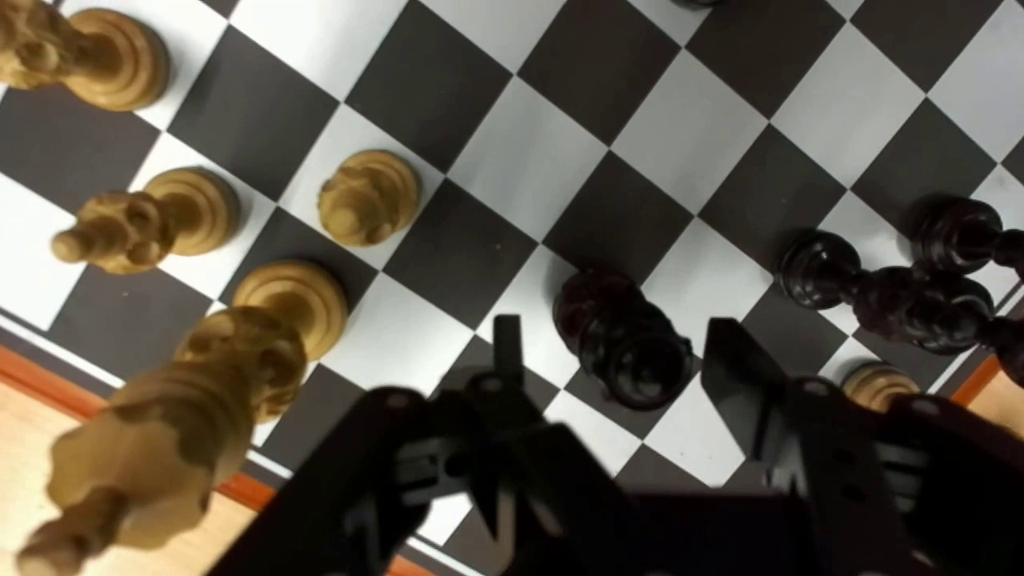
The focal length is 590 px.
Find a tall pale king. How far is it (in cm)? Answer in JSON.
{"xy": [159, 433], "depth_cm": 9.9}
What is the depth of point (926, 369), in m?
0.23
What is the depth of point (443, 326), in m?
0.21
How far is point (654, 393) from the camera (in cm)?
15.0
